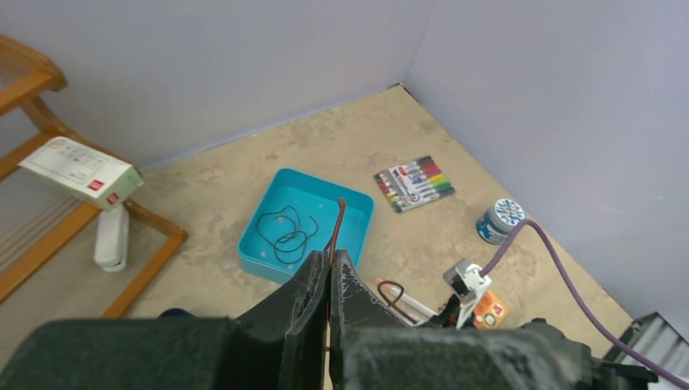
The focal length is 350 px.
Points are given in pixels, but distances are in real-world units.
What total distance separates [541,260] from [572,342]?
39.1 cm

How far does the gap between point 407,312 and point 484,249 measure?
0.689 ft

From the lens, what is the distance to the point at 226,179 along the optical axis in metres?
0.652

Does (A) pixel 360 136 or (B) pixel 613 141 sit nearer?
(B) pixel 613 141

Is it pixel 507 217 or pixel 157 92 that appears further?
pixel 507 217

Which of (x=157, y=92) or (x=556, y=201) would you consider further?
(x=556, y=201)

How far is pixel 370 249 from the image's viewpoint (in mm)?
624

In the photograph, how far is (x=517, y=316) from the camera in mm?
602

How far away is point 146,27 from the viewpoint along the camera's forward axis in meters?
0.462

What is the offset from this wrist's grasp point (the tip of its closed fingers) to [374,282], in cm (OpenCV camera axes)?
(4.9, 11.7, 44.3)

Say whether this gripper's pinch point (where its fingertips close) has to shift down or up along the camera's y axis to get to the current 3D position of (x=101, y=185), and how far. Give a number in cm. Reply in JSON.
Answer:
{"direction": "up", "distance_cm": 3.9}

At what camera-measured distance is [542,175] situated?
71.4 cm

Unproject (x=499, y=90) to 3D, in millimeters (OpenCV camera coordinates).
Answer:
(309, -223, 718)

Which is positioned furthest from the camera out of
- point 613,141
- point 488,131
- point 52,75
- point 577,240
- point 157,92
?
point 488,131

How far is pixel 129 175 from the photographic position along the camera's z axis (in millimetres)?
413

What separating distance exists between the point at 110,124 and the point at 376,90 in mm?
578

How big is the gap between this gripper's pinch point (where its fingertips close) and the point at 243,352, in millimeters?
111

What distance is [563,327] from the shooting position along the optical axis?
0.605 metres

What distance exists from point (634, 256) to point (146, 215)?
0.845 metres

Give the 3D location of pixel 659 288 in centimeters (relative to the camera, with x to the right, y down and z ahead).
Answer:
(55.0, 15.9, 61.4)

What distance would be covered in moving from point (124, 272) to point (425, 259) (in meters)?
0.491

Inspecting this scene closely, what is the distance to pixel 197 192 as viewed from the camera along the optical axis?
62.8cm

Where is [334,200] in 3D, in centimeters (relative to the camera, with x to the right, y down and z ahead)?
(-2.9, 0.4, 66.0)

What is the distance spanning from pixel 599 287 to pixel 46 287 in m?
0.929

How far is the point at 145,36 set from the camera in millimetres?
470

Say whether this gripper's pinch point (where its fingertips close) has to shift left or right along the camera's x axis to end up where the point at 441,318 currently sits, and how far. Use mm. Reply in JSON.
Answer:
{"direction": "right", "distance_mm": 121}

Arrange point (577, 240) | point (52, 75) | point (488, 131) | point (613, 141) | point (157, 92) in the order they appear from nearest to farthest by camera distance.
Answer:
1. point (52, 75)
2. point (157, 92)
3. point (613, 141)
4. point (577, 240)
5. point (488, 131)
